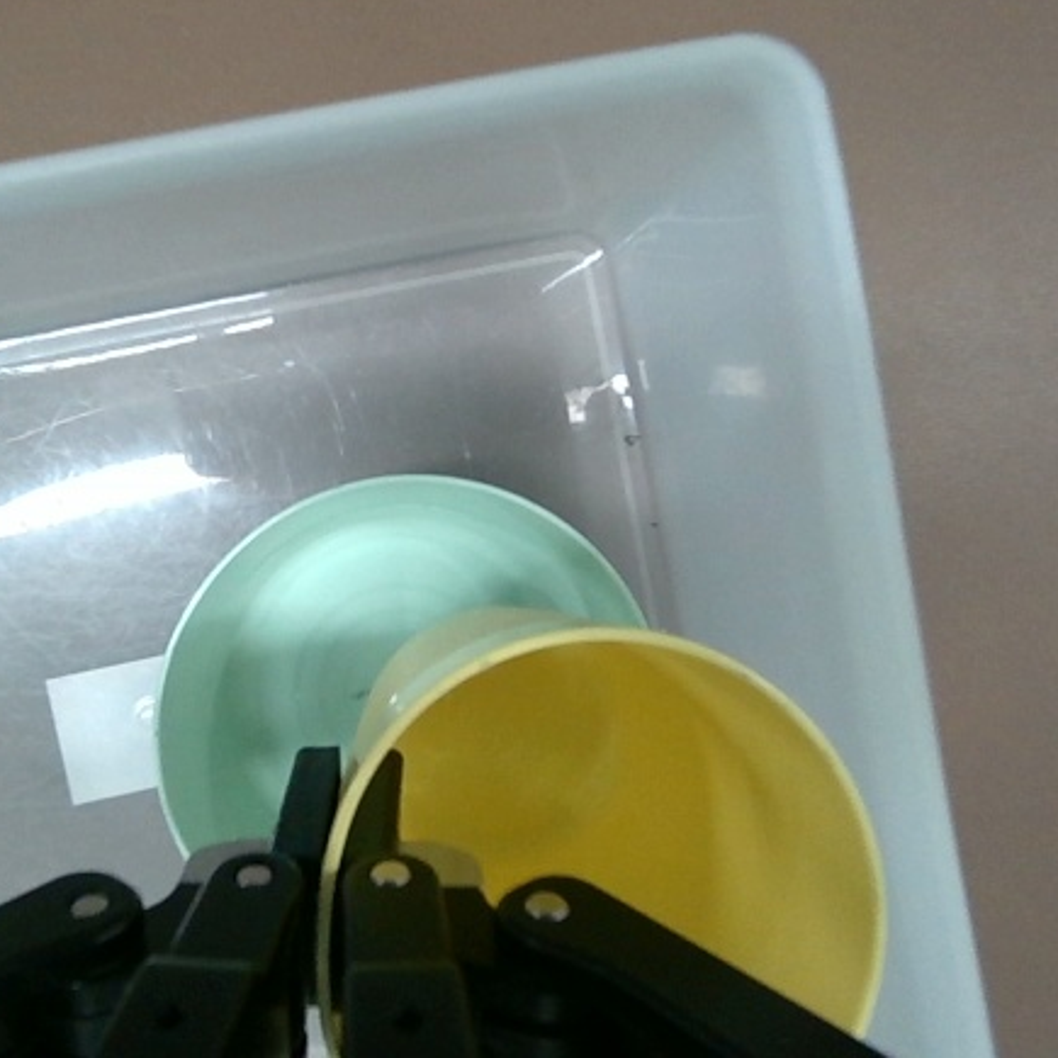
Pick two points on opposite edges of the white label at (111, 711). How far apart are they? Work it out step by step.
True size ≈ 3.6 cm
Edge pixels: (102, 667), (130, 793)
Size in pixels = √((130 - 102)² + (793 - 667)²) = 129 px
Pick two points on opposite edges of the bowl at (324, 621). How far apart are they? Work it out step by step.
True size ≈ 10.4 cm
Edge pixels: (156, 741), (555, 517)
Size in pixels = √((555 - 156)² + (741 - 517)²) = 458 px
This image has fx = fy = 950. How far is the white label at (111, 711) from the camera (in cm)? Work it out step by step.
Distance from the camera = focal length · true size / size in pixels = 950 · 3.6 / 129 = 26.5 cm
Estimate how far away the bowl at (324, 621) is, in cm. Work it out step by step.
Distance from the camera = focal length · true size / size in pixels = 950 · 10.4 / 458 = 21.6 cm
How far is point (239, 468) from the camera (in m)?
0.262
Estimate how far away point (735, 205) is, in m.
0.196
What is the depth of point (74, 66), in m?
0.257
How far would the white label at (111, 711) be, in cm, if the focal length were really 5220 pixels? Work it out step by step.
Distance from the camera = focal length · true size / size in pixels = 5220 · 3.6 / 129 = 145.7 cm
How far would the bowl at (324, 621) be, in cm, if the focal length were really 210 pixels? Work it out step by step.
Distance from the camera = focal length · true size / size in pixels = 210 · 10.4 / 458 = 4.8 cm
